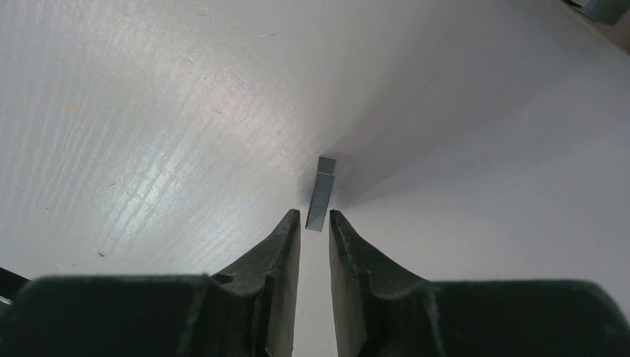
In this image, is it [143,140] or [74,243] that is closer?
[143,140]

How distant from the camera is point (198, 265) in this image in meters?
0.193

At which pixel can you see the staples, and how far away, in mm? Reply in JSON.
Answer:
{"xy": [322, 190], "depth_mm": 143}

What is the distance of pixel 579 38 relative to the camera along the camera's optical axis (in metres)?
0.104

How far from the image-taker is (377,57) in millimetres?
113

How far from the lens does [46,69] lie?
12.8 cm

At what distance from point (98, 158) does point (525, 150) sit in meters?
0.192

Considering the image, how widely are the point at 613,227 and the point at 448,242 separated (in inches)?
2.88

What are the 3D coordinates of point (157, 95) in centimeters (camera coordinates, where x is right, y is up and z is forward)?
(-6.6, 3.4, 13.0)

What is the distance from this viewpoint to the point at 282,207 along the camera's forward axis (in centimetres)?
15.9

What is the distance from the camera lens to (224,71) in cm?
12.2

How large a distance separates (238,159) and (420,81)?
83 mm

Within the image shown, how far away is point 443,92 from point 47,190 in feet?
0.656

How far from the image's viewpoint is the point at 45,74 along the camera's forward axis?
129 millimetres

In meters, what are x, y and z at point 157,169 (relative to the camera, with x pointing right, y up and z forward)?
(-0.077, 0.004, 0.153)

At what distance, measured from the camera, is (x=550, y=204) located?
143mm

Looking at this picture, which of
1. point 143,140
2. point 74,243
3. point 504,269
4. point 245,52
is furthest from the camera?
point 74,243

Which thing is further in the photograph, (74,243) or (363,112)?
(74,243)
